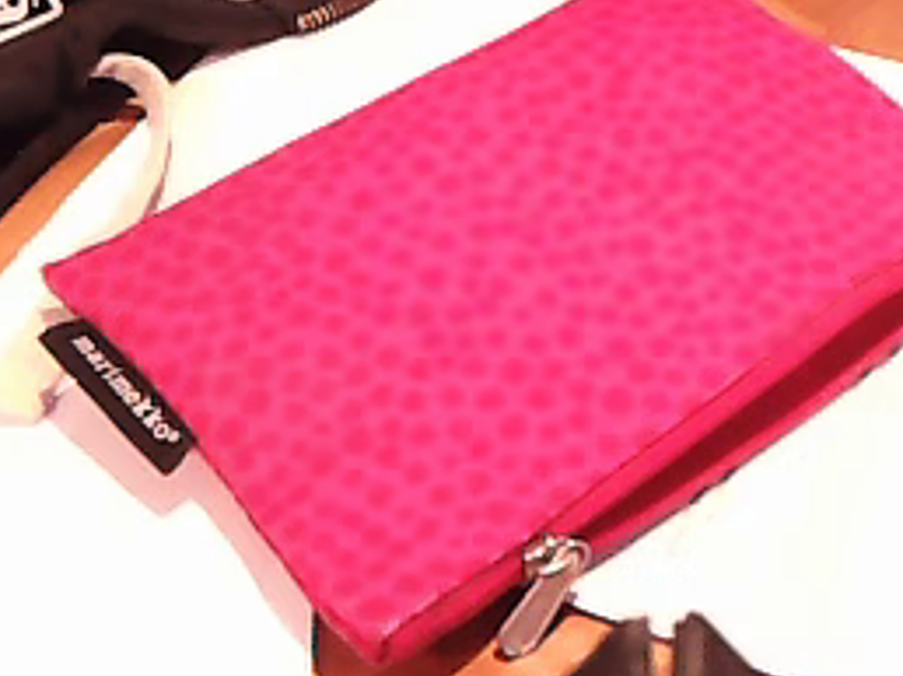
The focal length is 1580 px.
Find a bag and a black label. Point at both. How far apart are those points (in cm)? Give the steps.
Bag: pixel (488, 320), depth ≈ 36.2 cm
Black label: pixel (82, 352), depth ≈ 36.7 cm
Gap in the image plane ≈ 9.5 cm
Depth gap = 36.7 - 36.2 = 0.5 cm
Straight-line distance = sqrt(gap in the image plane^2 + depth gap^2) = sqrt(9.5^2 + 0.5^2) = 9.5 cm
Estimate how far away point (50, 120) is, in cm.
44.4
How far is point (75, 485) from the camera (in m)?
0.371
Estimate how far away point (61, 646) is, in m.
0.343
